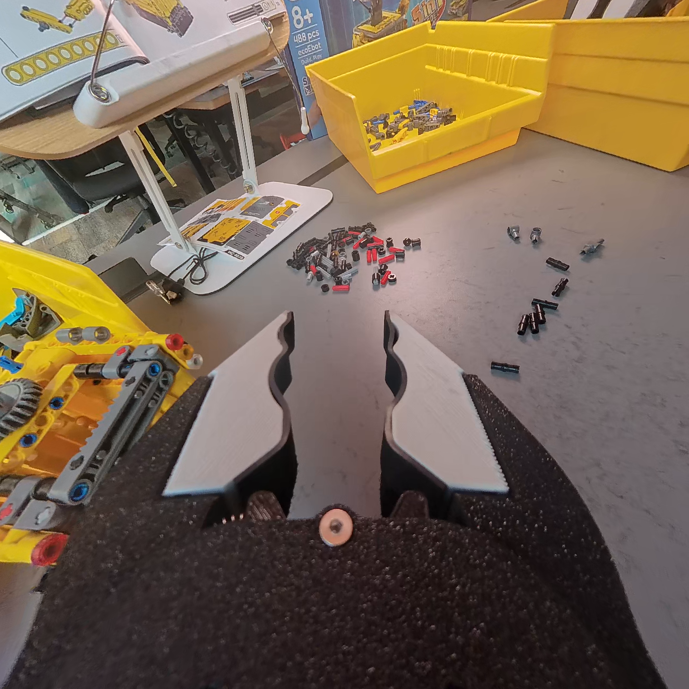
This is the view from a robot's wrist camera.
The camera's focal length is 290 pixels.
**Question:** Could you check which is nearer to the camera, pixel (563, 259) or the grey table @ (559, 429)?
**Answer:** The grey table @ (559, 429).

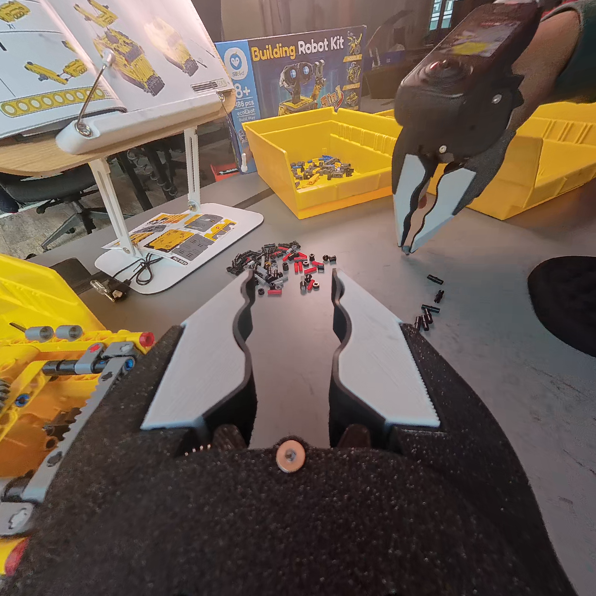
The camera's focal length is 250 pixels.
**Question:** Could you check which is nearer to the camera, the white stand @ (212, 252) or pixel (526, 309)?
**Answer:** Pixel (526, 309).

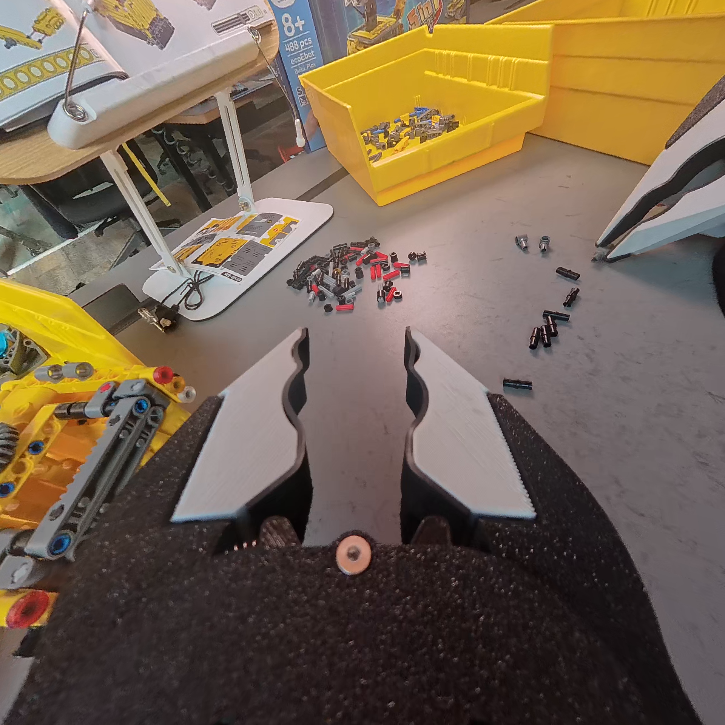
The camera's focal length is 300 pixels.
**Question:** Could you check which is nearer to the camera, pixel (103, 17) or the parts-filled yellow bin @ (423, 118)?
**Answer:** Pixel (103, 17).

